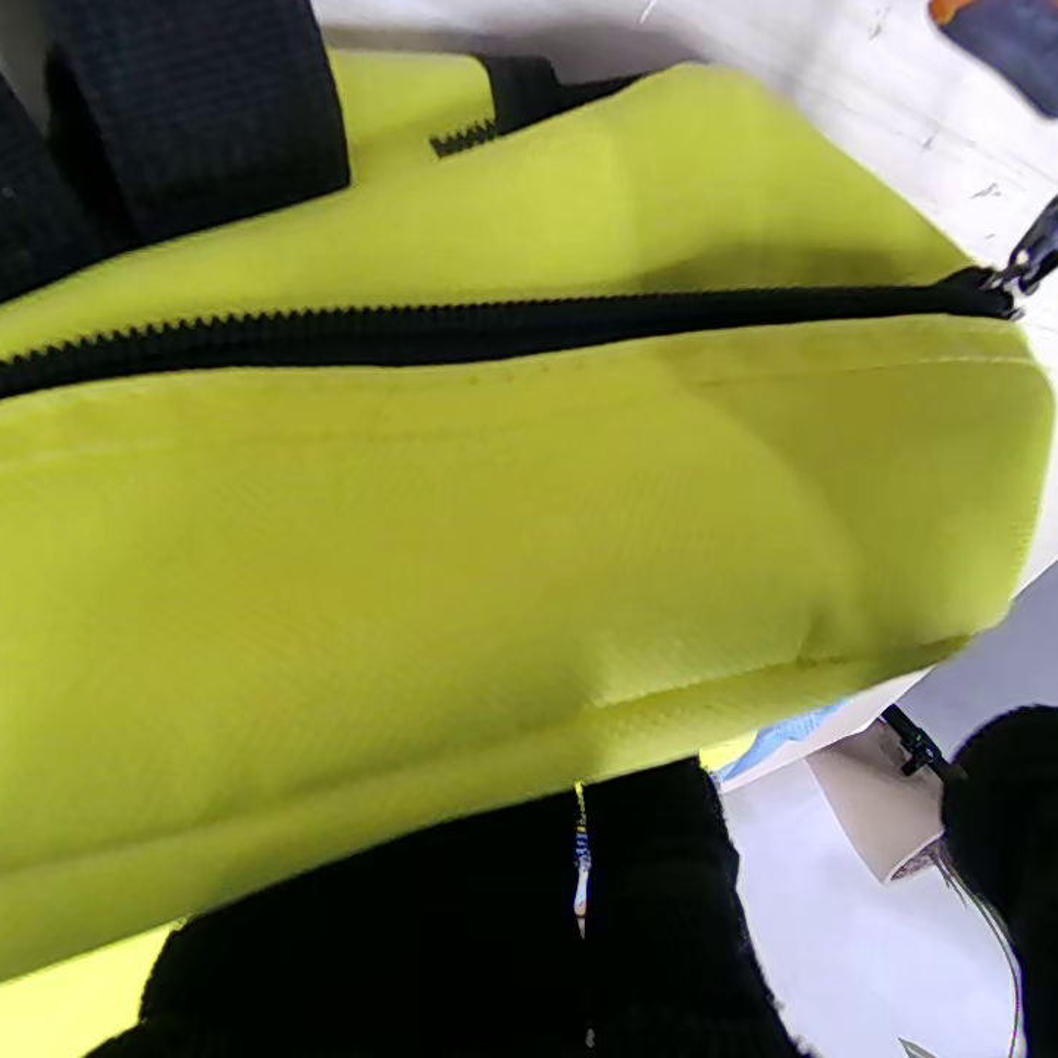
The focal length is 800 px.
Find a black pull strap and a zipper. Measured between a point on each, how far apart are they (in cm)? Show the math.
Black pull strap: at (191, 78), depth ~ 8.0 cm
Zipper: at (415, 335), depth ~ 9.2 cm
Difference in the image plane ~ 3.1 cm
Depth difference = 9.2 - 8.0 = 1.2 cm
Straight-line distance = sqrt(difference in the image plane**2 + depth difference**2) = sqrt(3.1**2 + 1.2**2) = 3.3 cm
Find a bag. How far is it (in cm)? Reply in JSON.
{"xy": [309, 453], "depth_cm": 8.3}
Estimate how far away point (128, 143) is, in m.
0.081
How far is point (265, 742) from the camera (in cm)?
7.8
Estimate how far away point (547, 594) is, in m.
0.088
